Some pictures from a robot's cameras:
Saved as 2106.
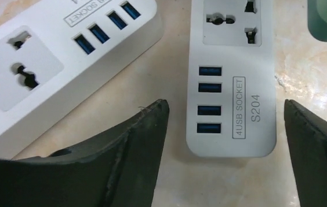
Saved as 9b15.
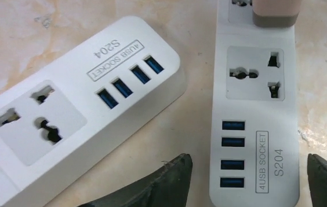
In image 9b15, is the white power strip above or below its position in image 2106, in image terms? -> below
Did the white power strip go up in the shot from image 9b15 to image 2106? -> yes
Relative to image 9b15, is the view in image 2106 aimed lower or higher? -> lower
